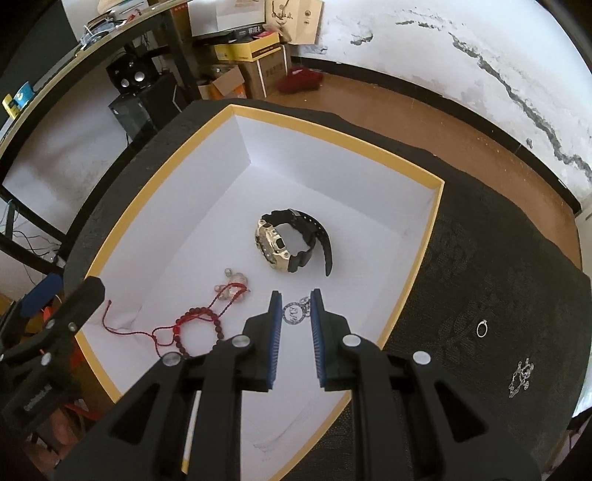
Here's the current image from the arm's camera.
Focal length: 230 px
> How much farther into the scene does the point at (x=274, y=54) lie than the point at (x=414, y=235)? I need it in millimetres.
739 mm behind.
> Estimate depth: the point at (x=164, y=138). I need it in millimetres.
Around 379 mm.
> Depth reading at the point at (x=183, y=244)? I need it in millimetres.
The point at (x=183, y=244) sits about 271 mm away.
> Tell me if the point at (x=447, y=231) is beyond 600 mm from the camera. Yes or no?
no
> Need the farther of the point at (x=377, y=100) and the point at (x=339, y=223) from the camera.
The point at (x=377, y=100) is deeper.
